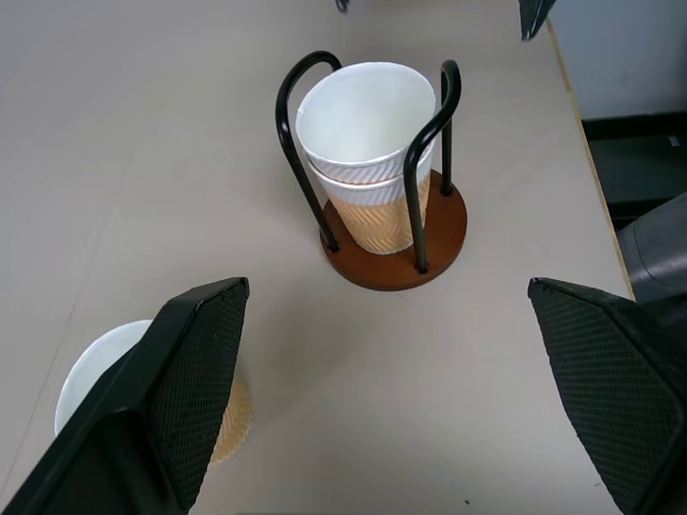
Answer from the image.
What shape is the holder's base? The holder's base is round.
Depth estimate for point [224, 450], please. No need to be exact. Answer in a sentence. It's about 244 mm away.
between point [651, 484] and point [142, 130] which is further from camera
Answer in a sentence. Point [142, 130] is further away.
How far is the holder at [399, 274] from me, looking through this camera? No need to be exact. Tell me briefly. Depth: 282 mm.
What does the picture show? A black two-fingered gripper is over a pale table with paper cups stacked in a holder with a brown base and black curved bars, and another paper cup partly hidden behind the left finger.
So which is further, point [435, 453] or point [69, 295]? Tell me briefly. Point [69, 295], by depth.
